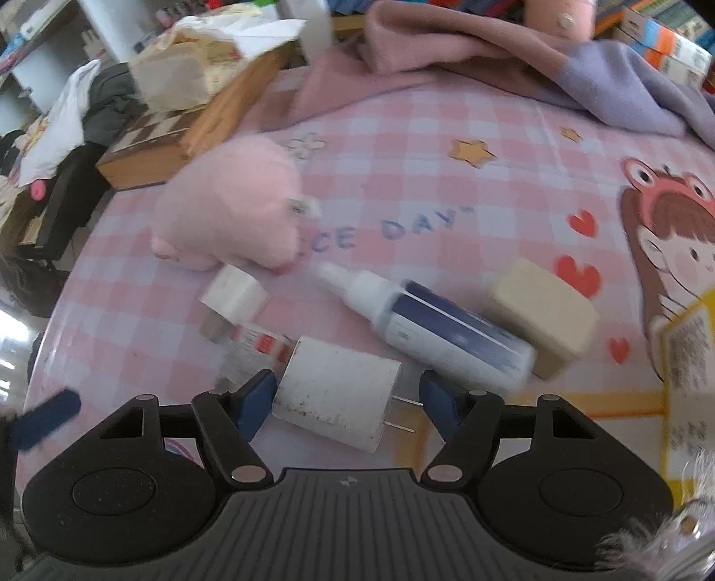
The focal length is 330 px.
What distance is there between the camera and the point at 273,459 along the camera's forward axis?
0.158 metres

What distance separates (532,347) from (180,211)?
198 millimetres

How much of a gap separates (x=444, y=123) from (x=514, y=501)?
278mm

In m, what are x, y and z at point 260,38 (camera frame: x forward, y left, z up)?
(0.195, 0.066, 0.201)

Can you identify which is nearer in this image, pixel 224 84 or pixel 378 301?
pixel 378 301

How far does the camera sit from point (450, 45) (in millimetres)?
230

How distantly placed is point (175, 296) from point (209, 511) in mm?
206

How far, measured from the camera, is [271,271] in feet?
0.692

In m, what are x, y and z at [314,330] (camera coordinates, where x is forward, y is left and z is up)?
(0.187, 0.017, -0.018)

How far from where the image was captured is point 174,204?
0.575ft

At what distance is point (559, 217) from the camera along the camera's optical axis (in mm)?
188

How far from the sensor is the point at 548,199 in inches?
7.72

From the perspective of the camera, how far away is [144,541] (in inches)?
1.33

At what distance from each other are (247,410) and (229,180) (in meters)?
0.119

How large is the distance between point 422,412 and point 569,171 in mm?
211

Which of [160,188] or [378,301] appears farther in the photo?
[160,188]

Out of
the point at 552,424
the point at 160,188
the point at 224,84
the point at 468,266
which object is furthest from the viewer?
the point at 160,188

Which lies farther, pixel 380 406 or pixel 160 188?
pixel 160 188

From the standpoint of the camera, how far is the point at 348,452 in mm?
154

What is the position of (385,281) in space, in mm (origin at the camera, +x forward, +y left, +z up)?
(165, -20, 8)

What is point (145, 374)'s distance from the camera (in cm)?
19.6

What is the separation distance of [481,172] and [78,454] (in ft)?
0.852

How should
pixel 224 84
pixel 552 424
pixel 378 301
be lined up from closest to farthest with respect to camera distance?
pixel 552 424 → pixel 378 301 → pixel 224 84
